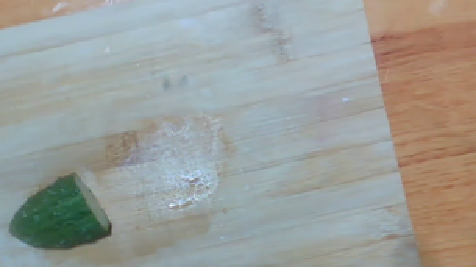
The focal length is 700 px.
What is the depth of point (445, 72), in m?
0.420
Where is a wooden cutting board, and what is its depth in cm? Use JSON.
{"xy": [270, 99], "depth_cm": 40.8}
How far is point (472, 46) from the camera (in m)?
0.419
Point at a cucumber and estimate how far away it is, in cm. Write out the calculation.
Location: (60, 213)
Opposite edges: (26, 243), (94, 199)
Span in the image = √((94 − 26)² + (243 − 199)²) = 81 px
Real span ≈ 4.6 cm
Distance = focal length × real span ÷ span in the image = 700 × 4.6 ÷ 81 = 39.8 cm
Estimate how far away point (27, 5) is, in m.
0.425
